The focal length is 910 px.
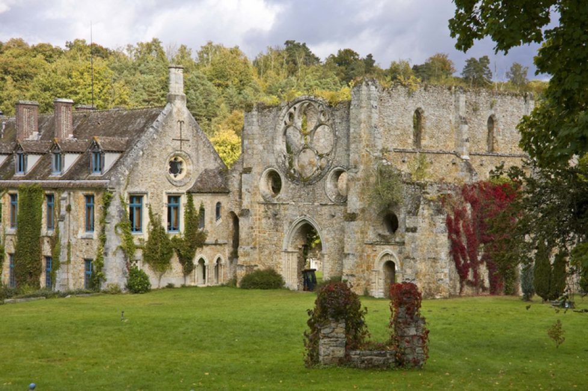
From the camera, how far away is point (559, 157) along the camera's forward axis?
17344 millimetres

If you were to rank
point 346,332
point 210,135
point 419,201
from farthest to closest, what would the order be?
point 210,135
point 419,201
point 346,332

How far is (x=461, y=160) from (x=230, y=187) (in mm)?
11372

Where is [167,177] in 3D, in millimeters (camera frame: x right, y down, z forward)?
(-6030, -859, 43406)

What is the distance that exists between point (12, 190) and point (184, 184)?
356 inches

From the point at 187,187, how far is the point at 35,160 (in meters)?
8.17

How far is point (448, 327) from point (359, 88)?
14.4 metres

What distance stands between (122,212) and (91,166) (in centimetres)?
299

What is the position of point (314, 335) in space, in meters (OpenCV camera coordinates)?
(0.50, 3.47, 22.55)

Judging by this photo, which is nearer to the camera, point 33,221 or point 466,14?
point 466,14

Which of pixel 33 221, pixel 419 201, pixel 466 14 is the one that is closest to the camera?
pixel 466 14

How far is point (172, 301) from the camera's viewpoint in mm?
37438

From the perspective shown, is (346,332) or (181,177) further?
(181,177)

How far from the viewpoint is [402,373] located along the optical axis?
21922 millimetres

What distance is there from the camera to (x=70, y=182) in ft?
139

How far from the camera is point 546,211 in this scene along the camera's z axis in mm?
19922

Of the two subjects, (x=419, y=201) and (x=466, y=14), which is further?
(x=419, y=201)

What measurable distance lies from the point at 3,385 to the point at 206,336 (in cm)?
790

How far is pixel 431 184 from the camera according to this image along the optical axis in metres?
38.3

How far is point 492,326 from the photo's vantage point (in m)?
29.2

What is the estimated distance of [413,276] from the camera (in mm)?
37219

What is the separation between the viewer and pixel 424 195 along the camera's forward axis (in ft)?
123

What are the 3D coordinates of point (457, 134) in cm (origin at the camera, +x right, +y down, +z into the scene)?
(797, -295, 4431)
